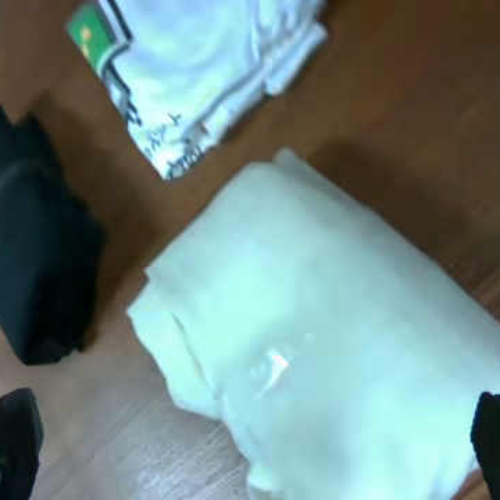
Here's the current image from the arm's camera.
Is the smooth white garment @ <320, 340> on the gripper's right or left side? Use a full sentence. The lateral correction needed for the smooth white garment @ <320, 340> is to the right.
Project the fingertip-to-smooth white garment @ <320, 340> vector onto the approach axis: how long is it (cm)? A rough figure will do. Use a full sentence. Counting only the direction the gripper points, the smooth white garment @ <320, 340> is ahead of the jaw tips by 10 cm.
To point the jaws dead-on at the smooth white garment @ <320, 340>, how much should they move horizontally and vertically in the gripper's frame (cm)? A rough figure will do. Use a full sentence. Aligning the claw with the smooth white garment @ <320, 340> in gripper coordinates takes 2 cm to the right and 5 cm down.
